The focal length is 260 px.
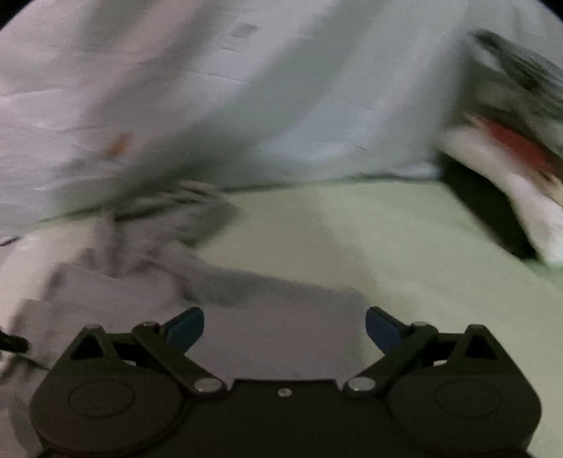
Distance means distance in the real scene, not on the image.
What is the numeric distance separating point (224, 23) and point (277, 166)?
269mm

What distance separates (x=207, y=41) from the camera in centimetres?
29.0

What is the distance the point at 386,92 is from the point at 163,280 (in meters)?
0.42

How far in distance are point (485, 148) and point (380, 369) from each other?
1.392ft

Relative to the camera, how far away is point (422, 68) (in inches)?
12.42

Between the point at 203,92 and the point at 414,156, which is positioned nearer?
the point at 203,92

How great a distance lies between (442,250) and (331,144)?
24.7cm

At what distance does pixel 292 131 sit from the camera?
40.9cm

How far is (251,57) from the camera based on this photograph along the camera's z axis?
1.014 feet

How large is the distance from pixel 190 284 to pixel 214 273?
2.9 centimetres

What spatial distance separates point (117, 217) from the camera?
0.42 meters

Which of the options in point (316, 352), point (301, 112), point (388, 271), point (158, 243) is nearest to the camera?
point (316, 352)

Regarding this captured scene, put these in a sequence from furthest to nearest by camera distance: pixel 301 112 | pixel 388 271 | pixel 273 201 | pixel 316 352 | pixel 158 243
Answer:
pixel 273 201
pixel 301 112
pixel 158 243
pixel 388 271
pixel 316 352

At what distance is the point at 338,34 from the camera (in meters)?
0.29

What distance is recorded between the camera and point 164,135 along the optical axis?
1.231ft

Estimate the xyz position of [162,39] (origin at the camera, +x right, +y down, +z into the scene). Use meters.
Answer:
(-0.195, -0.317, 0.277)

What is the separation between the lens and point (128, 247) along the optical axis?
1.187 ft

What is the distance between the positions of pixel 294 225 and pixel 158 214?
0.26m

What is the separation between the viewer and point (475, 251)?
0.30 metres

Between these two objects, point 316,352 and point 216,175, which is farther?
point 216,175

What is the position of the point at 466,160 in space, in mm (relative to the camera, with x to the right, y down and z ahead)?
(313, -145, 364)

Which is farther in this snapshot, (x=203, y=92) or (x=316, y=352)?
(x=203, y=92)

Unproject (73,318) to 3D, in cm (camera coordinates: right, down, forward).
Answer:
(-28.3, 9.8, 24.7)
